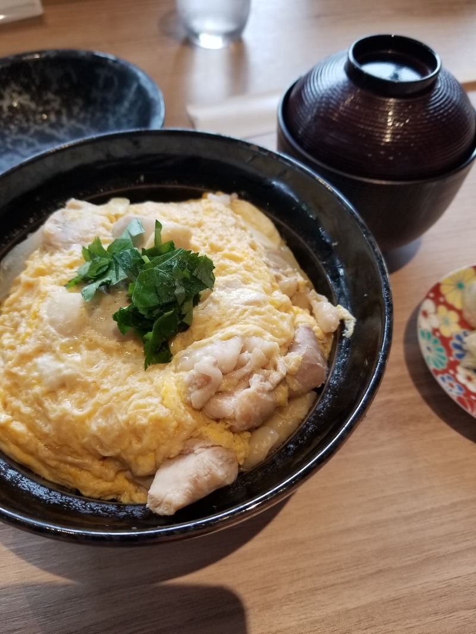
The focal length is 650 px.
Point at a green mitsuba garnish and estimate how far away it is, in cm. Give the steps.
Pixel: (147, 286)
Edge pixels: (94, 240), (190, 323)
Span in the image = sqrt((190 - 94)^2 + (323 - 240)^2) = 127 px
Physical span ≈ 5.6 cm
Depth = focal length * physical span / span in the image = 650 * 5.6 / 127 = 28.7 cm
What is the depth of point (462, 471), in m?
0.320
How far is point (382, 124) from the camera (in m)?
0.335
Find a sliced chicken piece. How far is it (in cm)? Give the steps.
Pixel: (191, 478)
Edge pixels: (147, 502), (234, 454)
Span in the image = sqrt((234 - 147)^2 + (502 - 454)^2) = 99 px
Physical span ≈ 3.9 cm
Depth = focal length * physical span / span in the image = 650 * 3.9 / 99 = 25.6 cm
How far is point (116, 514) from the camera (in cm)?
26.1
